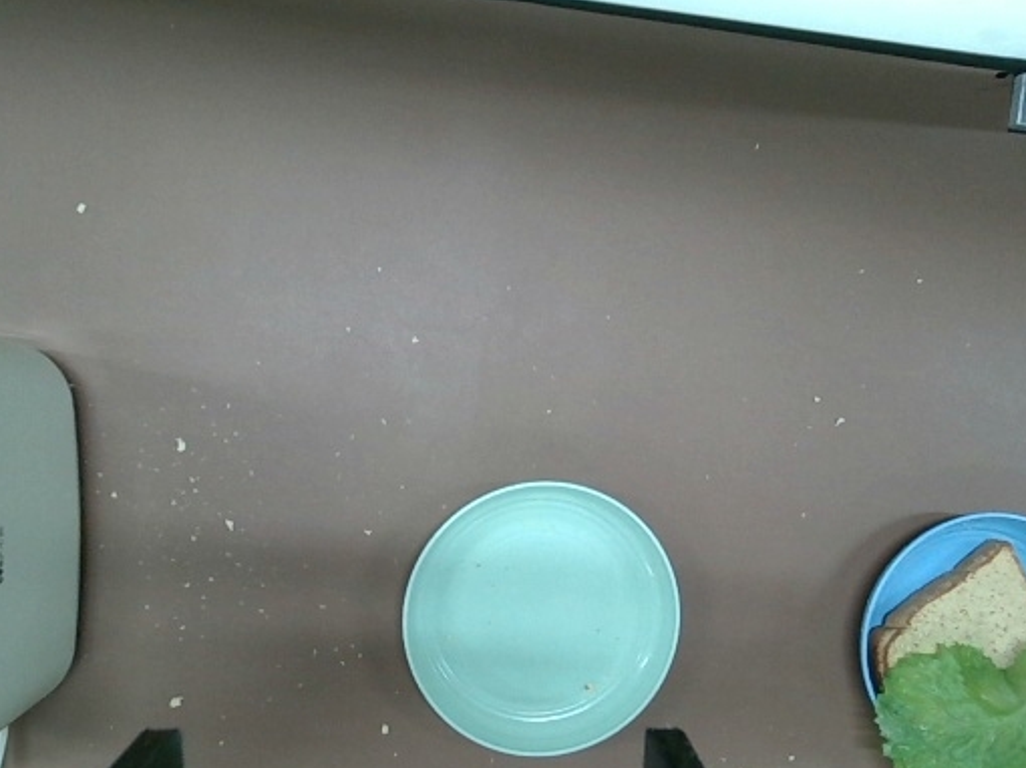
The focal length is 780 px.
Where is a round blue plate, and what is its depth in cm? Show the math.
Position in the image: (542, 598)
Edges: (403, 619), (678, 619)
Size in pixels = 678 - 403 = 275 px
Real size ≈ 19.9 cm
Distance = focal length × real size / size in pixels = 780 × 19.9 / 275 = 56.4 cm
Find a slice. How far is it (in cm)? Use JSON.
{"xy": [984, 604], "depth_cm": 57.6}
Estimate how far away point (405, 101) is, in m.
0.55
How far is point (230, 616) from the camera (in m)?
0.56
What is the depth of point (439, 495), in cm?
56.5
